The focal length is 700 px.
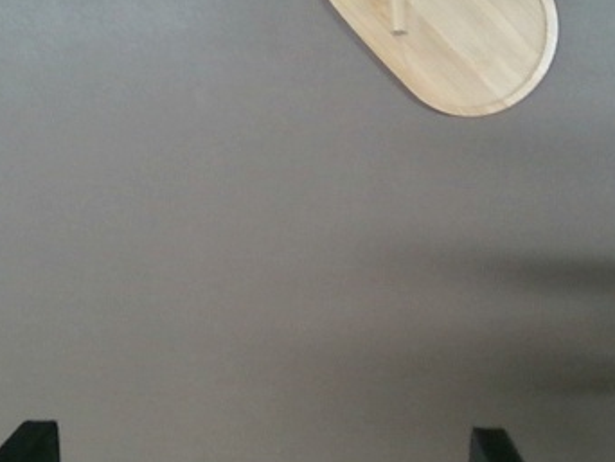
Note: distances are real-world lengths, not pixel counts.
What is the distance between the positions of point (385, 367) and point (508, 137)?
0.233 m

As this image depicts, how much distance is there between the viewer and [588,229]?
0.611 meters

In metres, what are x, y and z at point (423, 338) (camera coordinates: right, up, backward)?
(0.105, -0.097, -0.636)

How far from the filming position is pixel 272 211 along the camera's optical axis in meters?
0.606

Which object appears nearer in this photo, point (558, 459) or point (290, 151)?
point (290, 151)

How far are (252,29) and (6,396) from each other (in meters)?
0.404

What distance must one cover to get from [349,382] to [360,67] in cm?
28.4

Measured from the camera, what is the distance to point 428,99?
572mm

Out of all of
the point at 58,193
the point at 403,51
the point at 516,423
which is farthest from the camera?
the point at 516,423

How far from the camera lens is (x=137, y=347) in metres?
0.638

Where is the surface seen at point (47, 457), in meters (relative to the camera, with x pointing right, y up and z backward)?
(-0.055, -0.047, -0.148)

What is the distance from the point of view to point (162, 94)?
581mm

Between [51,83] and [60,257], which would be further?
[60,257]

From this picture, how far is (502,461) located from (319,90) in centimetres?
47.6

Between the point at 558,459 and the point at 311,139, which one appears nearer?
the point at 311,139

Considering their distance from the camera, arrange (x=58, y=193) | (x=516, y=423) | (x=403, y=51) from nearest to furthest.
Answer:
(x=403, y=51) < (x=58, y=193) < (x=516, y=423)

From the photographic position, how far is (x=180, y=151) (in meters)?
0.593

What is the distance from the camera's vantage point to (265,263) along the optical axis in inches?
24.33

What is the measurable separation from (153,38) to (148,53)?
0.042 ft

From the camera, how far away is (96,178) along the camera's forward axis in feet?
1.964

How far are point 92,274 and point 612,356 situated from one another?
0.477 metres

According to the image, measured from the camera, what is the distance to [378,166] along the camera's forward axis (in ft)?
1.957

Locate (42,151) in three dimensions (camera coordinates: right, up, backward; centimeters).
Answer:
(-22.7, 6.8, -59.3)
